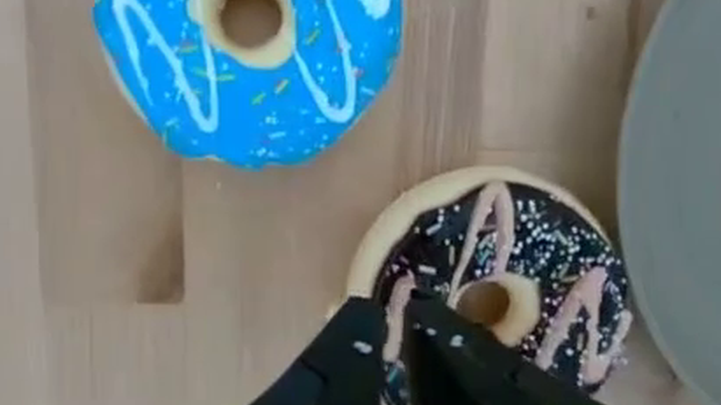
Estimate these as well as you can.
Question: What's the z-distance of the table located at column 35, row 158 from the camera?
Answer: Estimated at 0.17 m.

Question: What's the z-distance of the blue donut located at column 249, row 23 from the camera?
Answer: Estimated at 0.16 m.

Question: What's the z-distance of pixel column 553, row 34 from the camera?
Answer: Estimated at 0.17 m.

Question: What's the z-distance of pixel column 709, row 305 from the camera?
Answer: Estimated at 0.18 m.

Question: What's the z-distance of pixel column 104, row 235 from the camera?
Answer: Estimated at 0.17 m.

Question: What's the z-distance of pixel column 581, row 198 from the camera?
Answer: Estimated at 0.18 m.

